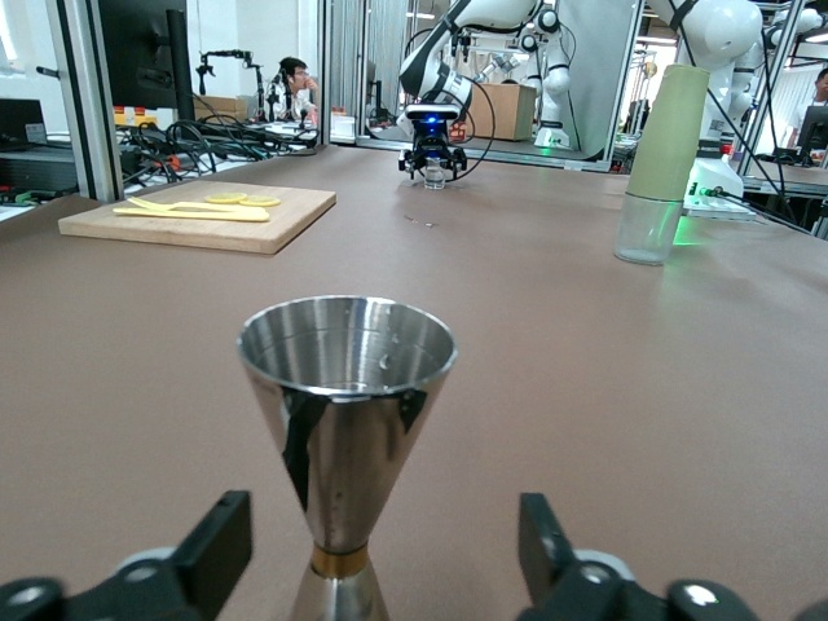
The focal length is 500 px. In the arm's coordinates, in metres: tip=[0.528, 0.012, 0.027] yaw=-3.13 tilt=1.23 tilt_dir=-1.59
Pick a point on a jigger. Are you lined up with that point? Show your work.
Jigger: at (346, 371)
Spot straight below the gripper: (383, 588)
Gap right in the image: about -0.012 m
Gap up in the image: about -0.013 m (measured in the arm's xy plane; from this camera angle, the point appears above the landing spot)
Image right, in the arm's axes = (cos(yaw), sin(yaw)) = (cos(-3.13), sin(-3.13)) = (-1.000, -0.012)
Image up, in the arm's axes = (-sin(yaw), cos(yaw)) = (0.012, -1.000)
Move = gap right * image right + gap up * image up = -0.012 * (-1.000, -0.012) + (-0.013) * (0.012, -1.000) = (0.012, 0.013) m
Goal = tip + move = (0.528, 0.012) + (0.012, 0.013) = (0.540, 0.025) m
Length of the move = sqrt(0.012^2 + 0.013^2) = 0.018 m
Lined up (within 0.02 m)? 0.018 < 0.02, so yes
